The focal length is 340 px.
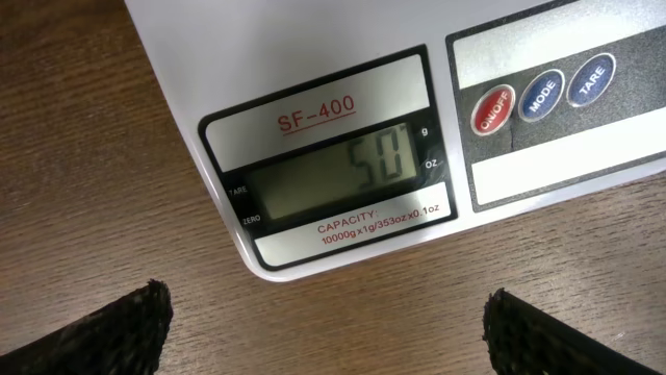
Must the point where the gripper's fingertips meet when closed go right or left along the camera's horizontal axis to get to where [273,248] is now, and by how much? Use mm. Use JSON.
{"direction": "left", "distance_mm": 19}

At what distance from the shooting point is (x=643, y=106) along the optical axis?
101 millimetres

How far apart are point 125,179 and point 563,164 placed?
0.493 feet

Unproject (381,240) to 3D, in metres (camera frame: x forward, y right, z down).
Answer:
(0.114, 0.016, 0.018)

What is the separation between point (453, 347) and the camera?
0.471ft

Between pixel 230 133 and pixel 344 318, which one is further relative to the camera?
pixel 344 318

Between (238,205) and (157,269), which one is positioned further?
(157,269)

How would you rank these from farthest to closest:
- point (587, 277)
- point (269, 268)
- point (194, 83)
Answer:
point (587, 277) → point (269, 268) → point (194, 83)

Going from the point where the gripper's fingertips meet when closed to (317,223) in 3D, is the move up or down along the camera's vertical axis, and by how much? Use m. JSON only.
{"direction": "up", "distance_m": 0.022}

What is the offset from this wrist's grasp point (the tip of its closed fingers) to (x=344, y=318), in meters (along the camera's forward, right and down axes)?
(0.044, 0.006, 0.020)

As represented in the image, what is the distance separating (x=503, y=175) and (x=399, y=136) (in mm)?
37

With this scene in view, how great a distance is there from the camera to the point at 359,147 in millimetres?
102

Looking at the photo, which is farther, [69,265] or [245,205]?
[69,265]

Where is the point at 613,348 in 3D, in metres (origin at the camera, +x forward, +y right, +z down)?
(0.145, 0.121, 0.070)

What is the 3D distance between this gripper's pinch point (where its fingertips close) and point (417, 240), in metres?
0.039

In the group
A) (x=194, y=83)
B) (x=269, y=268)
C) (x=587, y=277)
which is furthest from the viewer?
(x=587, y=277)

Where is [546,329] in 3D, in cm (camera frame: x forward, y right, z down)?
(7.3, 4.7, 3.1)

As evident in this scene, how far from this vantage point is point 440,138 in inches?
4.01

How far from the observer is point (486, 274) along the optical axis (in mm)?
134

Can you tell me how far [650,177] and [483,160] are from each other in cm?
7.5

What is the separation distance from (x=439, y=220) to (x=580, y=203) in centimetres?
6.1

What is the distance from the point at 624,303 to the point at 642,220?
3.7 centimetres

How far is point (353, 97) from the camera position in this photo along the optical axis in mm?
96

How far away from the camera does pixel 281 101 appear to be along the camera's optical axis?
0.095 meters

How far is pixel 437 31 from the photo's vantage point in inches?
3.57

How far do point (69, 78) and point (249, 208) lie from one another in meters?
0.077

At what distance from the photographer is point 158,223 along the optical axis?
5.01 inches
